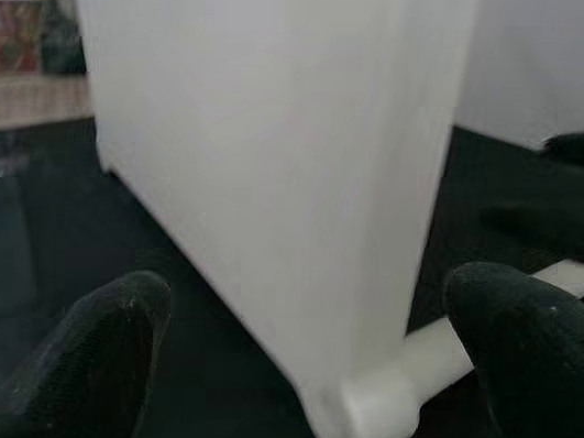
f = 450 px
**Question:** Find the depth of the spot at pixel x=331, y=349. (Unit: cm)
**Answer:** 20.9 centimetres

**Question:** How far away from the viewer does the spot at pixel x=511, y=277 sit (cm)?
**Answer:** 8.8 centimetres

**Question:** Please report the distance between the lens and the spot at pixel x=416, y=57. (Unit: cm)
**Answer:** 14.1 centimetres

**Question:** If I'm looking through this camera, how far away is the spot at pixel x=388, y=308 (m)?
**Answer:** 0.197 metres

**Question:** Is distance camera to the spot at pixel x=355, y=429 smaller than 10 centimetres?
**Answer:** No

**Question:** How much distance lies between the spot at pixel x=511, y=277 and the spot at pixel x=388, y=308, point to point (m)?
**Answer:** 0.113 metres

